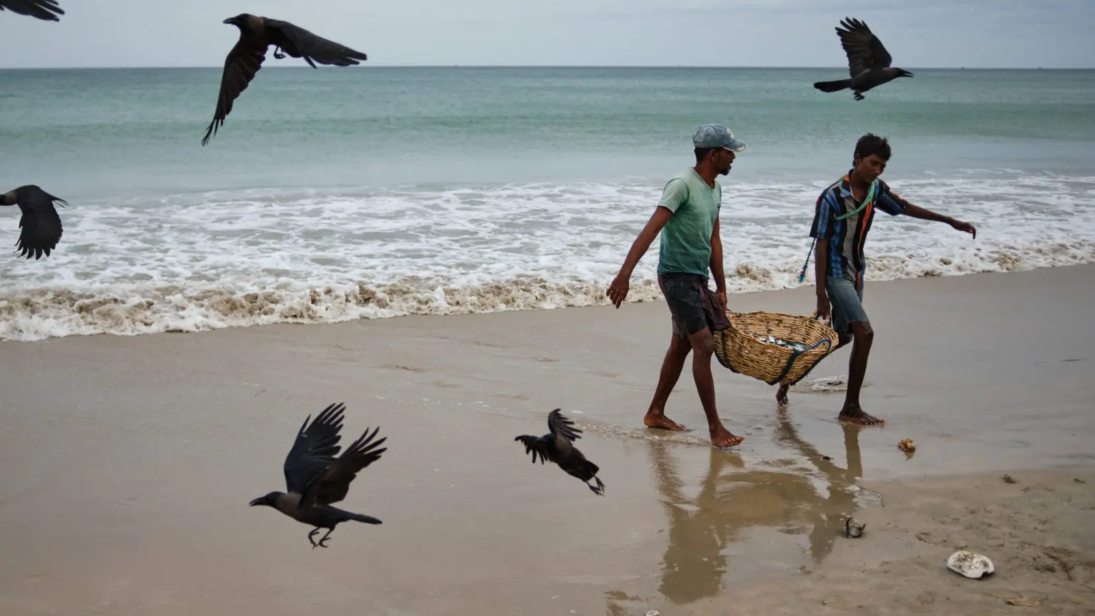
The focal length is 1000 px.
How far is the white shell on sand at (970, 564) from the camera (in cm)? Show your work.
Endpoints: (947, 559), (994, 571)
Actual size ≈ 18.1 cm
Size in pixels = √((994 - 947)² + (571 - 559)²) = 49 px
Depth = focal length · actual size / size in pixels = 1000 · 18.1 / 49 = 369.4 cm
